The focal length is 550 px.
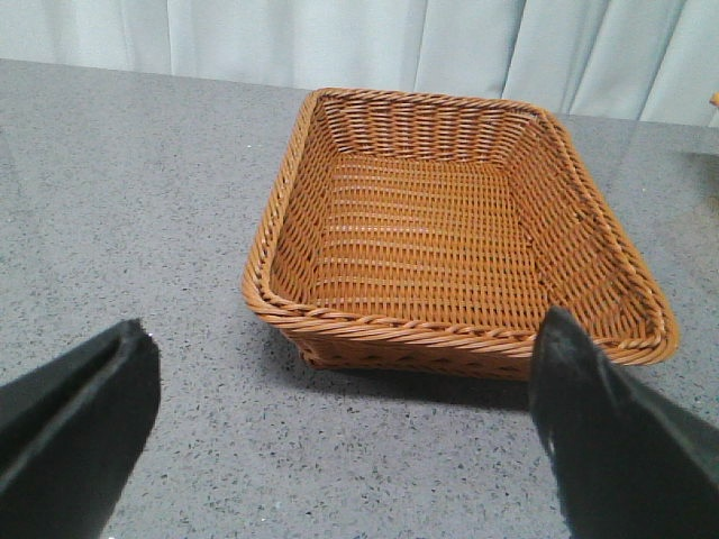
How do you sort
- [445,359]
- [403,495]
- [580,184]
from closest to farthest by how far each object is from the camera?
1. [403,495]
2. [445,359]
3. [580,184]

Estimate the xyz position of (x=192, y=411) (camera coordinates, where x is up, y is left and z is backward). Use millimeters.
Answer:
(-93, 93, -308)

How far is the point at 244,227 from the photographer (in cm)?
45.6

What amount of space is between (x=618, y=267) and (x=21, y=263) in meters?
0.408

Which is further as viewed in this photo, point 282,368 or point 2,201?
point 2,201

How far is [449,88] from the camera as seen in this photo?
732 mm

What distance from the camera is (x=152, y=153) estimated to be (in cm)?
54.6

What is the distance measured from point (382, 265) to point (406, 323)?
0.432 feet

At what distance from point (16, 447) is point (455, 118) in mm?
523

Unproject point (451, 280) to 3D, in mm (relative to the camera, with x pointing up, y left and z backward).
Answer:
(-26, -67, -406)

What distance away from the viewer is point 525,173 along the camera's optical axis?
0.514m

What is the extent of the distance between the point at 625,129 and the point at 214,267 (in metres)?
0.553

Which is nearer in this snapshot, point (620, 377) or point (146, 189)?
point (620, 377)

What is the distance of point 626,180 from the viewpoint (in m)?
0.587

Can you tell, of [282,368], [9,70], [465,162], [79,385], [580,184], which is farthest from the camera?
[9,70]

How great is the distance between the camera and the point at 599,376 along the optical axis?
8.5 centimetres

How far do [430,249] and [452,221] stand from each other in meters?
0.048

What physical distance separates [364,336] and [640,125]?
0.601 meters

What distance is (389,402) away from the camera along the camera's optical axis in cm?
32.5

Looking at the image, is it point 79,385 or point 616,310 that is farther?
point 616,310

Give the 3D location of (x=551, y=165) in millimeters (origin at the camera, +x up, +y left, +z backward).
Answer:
(68, -165, -479)

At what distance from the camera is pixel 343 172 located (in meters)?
0.525

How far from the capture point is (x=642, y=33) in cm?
69.0
